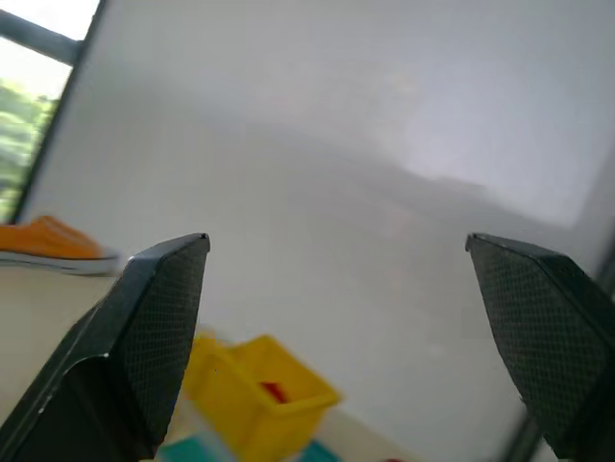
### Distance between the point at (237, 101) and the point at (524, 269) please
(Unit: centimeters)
82.5

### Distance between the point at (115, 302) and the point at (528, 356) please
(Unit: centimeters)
7.9

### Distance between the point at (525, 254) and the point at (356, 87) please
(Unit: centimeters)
77.9

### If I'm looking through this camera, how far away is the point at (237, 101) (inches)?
32.5

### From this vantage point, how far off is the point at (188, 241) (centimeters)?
9.0

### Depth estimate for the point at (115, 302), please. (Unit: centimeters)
6.4

